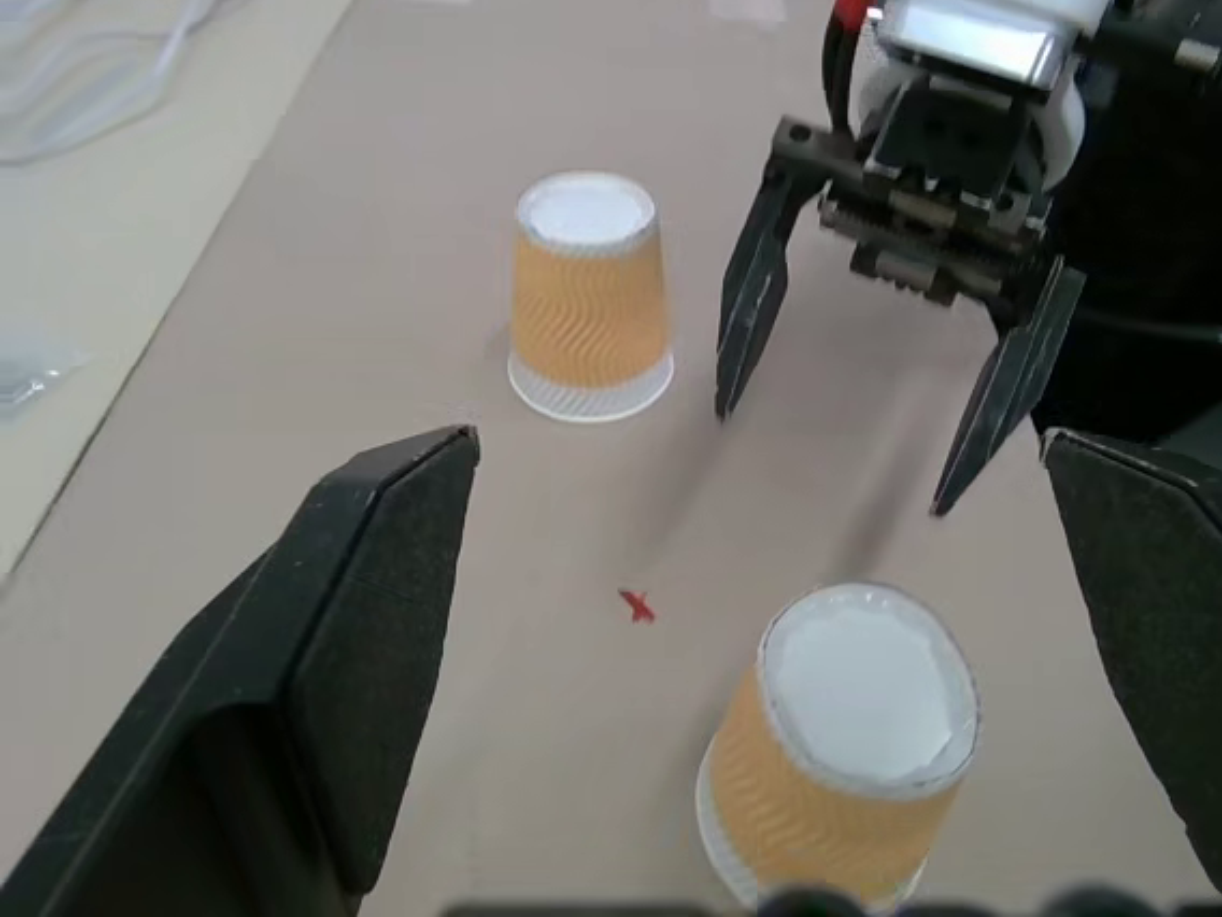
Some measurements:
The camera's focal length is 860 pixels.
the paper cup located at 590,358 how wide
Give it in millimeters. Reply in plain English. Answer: The paper cup located at 590,358 measures 57 mm across.
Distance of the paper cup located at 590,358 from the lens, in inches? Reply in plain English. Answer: The paper cup located at 590,358 appears at a camera distance of 12.7 in.
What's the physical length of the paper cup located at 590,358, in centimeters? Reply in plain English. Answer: Based on the photo, the length of the paper cup located at 590,358 is estimated at 9.6 cm.
